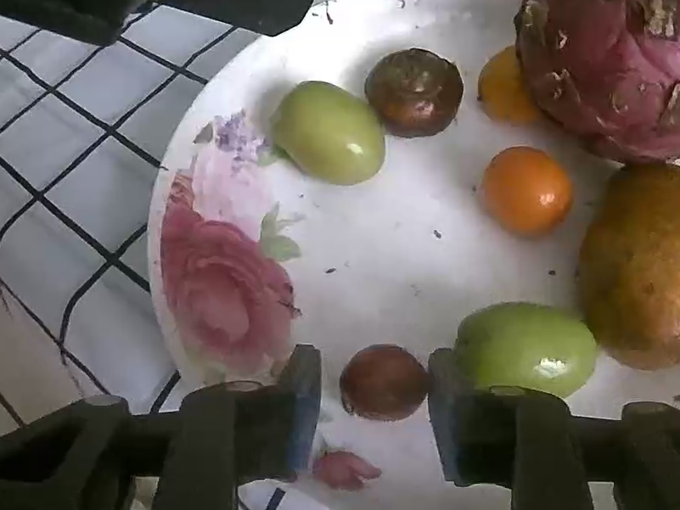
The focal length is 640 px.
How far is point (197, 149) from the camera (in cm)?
19.7
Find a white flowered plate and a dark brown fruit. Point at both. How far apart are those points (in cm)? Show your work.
White flowered plate: at (266, 260), depth ≈ 19.6 cm
Dark brown fruit: at (413, 87), depth ≈ 21.3 cm
Offset across the image ≈ 7.4 cm
Depth offset = 21.3 − 19.6 = 1.7 cm
Total distance = √(offset across the image² + depth offset²) = √(7.4² + 1.7²) = 7.6 cm
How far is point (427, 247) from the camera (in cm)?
20.0
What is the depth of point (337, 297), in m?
0.191
